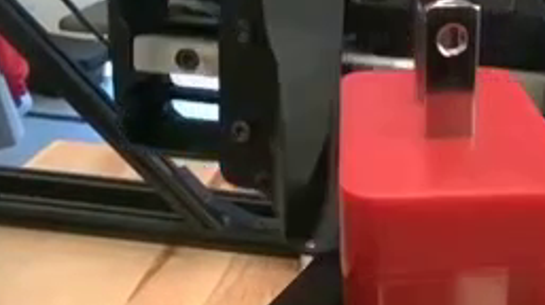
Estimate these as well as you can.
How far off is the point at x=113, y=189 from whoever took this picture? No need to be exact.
25 in
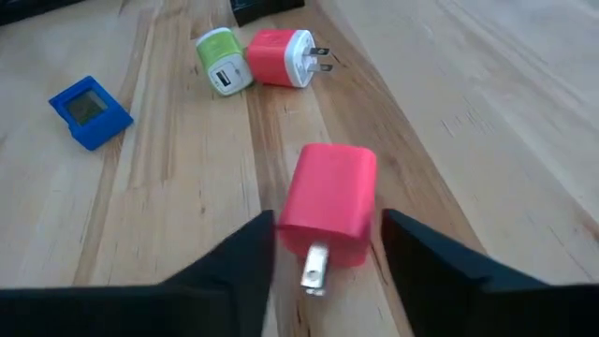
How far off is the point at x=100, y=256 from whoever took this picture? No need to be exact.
6 in
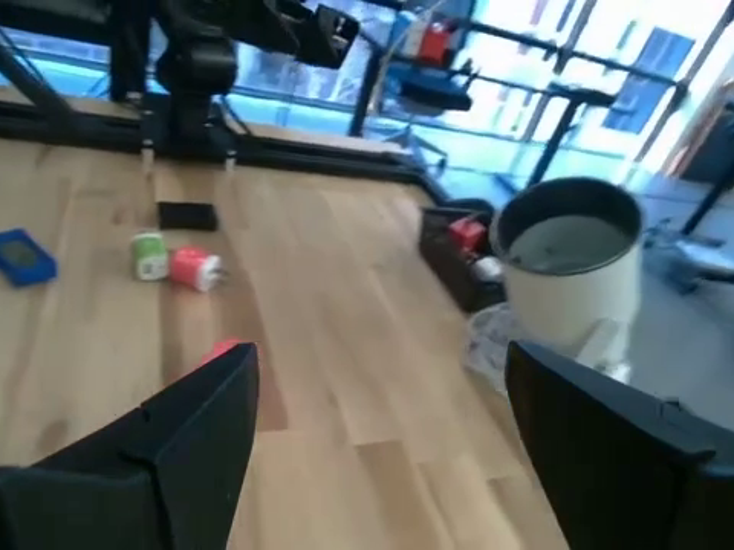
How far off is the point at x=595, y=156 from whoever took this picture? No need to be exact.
178 in
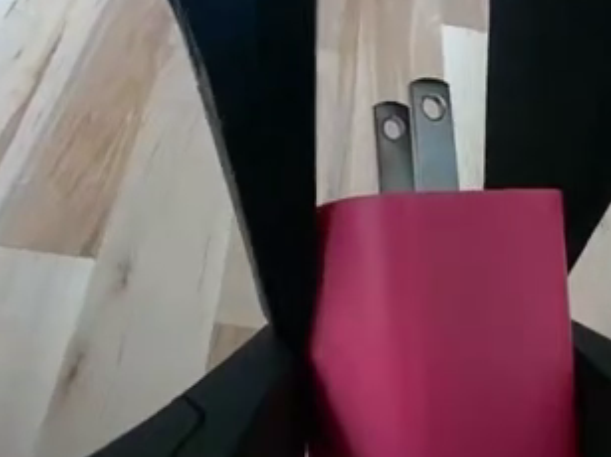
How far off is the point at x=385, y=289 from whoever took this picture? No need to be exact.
3 in
